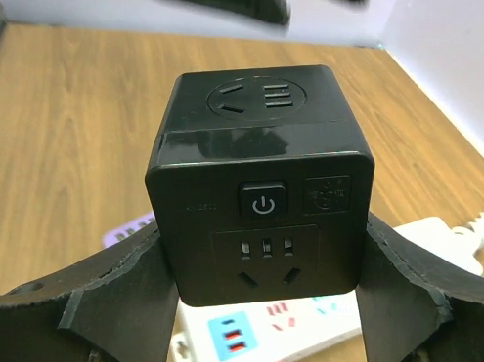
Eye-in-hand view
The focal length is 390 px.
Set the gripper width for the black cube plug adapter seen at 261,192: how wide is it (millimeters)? Roughly 58 millimeters.
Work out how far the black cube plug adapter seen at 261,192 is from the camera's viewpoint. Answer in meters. Roughly 0.100 meters.
